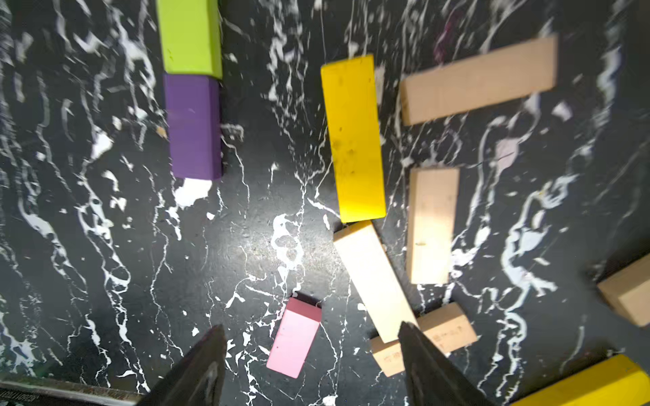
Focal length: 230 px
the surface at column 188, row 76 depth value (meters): 0.14
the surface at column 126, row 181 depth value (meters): 0.18
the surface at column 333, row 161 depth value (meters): 0.14
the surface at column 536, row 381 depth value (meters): 0.19
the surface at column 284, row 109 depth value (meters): 0.15
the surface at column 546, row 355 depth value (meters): 0.18
